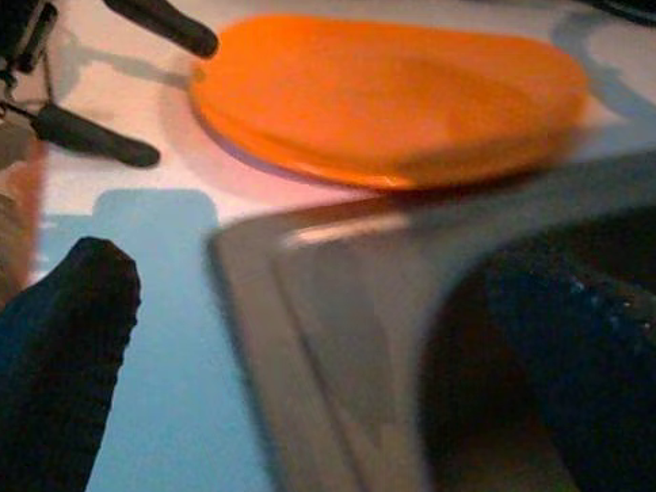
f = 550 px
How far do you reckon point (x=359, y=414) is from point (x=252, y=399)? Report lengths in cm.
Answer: Around 3.1 cm, point to point.
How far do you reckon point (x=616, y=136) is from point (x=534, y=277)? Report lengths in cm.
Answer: Around 28.3 cm, point to point.
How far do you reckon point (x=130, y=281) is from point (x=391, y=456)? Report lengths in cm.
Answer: Around 8.8 cm, point to point.
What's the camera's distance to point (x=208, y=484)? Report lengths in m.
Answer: 0.140 m or so.
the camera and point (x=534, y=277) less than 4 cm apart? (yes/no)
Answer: No
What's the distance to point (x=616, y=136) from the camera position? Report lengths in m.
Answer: Close to 0.328 m.
